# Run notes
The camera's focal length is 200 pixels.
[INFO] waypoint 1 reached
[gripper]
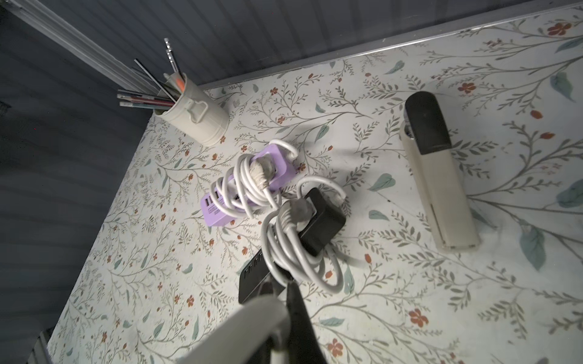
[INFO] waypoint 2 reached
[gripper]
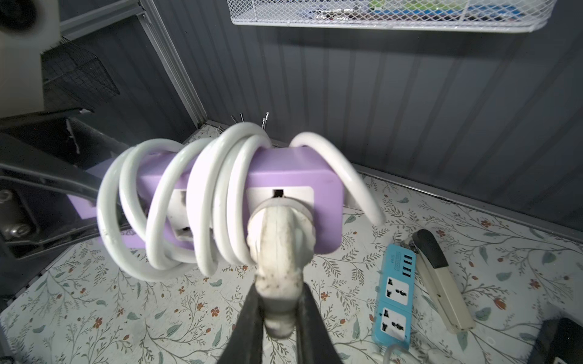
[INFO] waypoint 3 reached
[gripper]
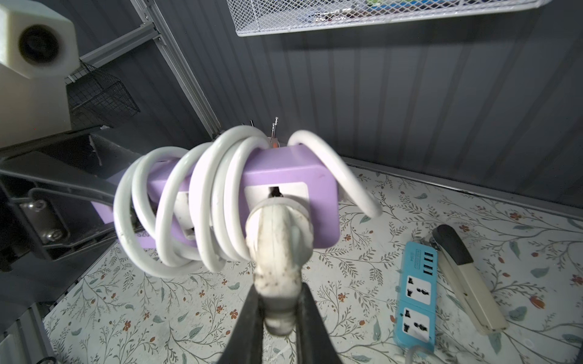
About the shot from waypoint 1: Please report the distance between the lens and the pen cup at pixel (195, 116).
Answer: 38.8 cm
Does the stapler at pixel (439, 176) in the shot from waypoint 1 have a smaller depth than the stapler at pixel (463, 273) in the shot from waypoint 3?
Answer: yes
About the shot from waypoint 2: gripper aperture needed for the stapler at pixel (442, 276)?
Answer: 5.1 cm
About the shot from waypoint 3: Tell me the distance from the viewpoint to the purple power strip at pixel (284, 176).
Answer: 10.2 cm
